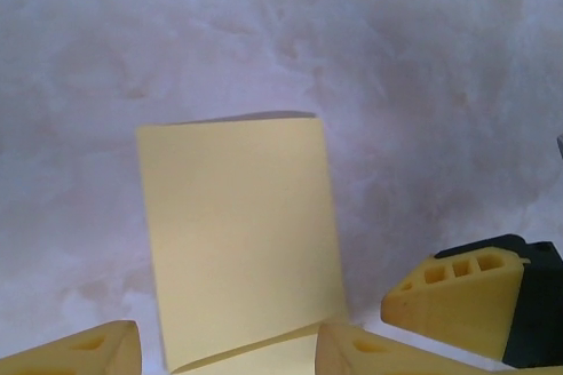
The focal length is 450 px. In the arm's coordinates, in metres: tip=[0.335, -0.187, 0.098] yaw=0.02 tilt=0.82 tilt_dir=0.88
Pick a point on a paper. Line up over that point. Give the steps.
Paper: pixel (238, 191)
Going straight down, the gripper lands at: (95, 300)
Gap right in the picture ≈ 0.061 m
Gap up in the picture ≈ 0.044 m
Picture right, in the arm's axes = (cos(yaw), sin(yaw)) = (cos(0.02), sin(0.02)) = (1.000, 0.020)
Picture up, in the arm's axes = (-sin(yaw), cos(yaw)) = (-0.020, 1.000)
Move = gap right × picture right + gap up × picture up = 0.061 × (1.000, 0.020) + 0.044 × (-0.020, 1.000) = (0.060, 0.045) m
Goal = tip + move = (0.335, -0.187) + (0.060, 0.045) = (0.395, -0.142) m
Length of the move = √(0.060² + 0.045²) = 0.075 m
Lined up before moving (within 0.02 m)? 0.075 ≥ 0.02, so no
